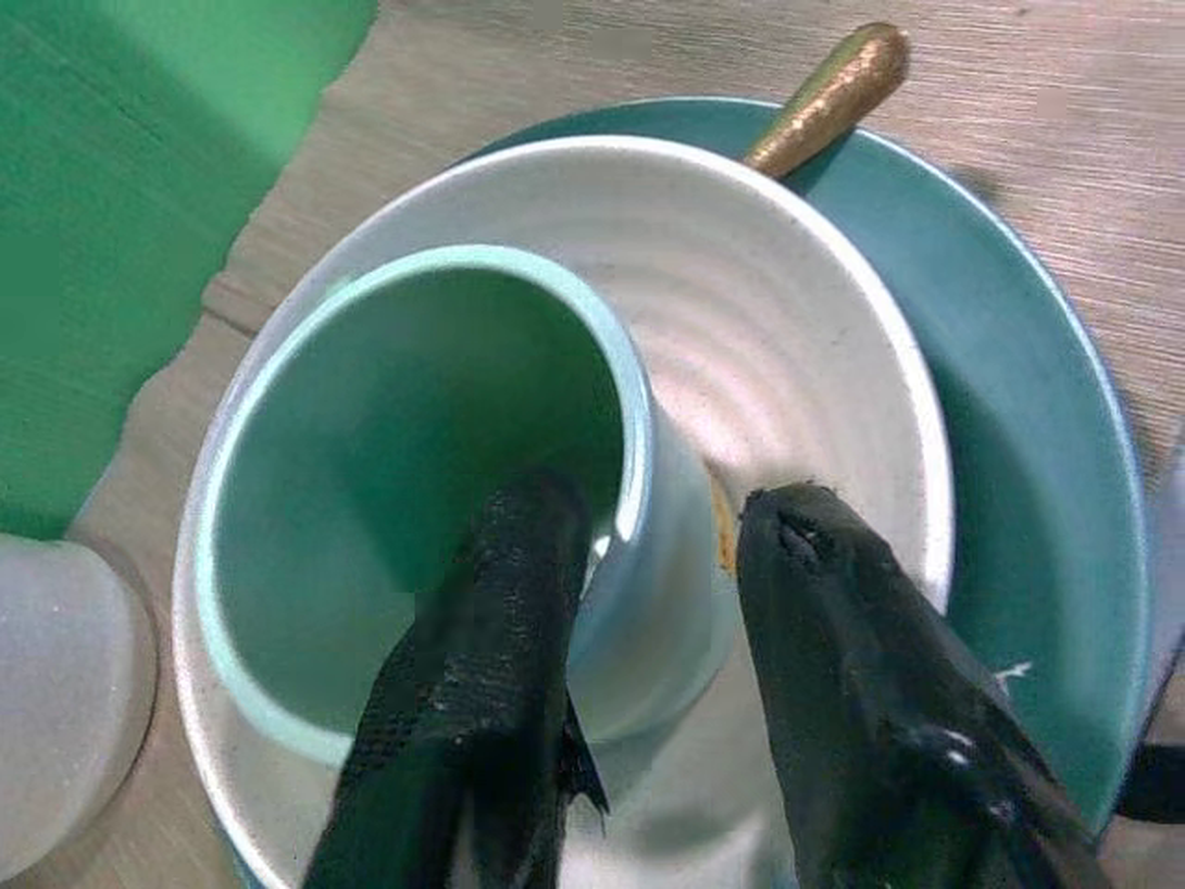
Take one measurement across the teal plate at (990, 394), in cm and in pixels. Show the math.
True size ~ 13.0 cm
Edges: (896, 146), (1127, 756)
Apparent size = sqrt((1127 - 896)**2 + (756 - 146)**2) = 652 px
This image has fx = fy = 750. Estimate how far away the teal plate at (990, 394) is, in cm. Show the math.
Distance from the camera = focal length * true size / apparent size = 750 * 13.0 / 652 = 15.0 cm
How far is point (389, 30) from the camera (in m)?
0.32
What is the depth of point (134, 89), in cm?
26.1
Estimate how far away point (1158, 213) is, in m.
0.18
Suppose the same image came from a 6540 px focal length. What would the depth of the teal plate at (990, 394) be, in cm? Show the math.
Distance from the camera = focal length * true size / apparent size = 6540 * 13.0 / 652 = 130.4 cm
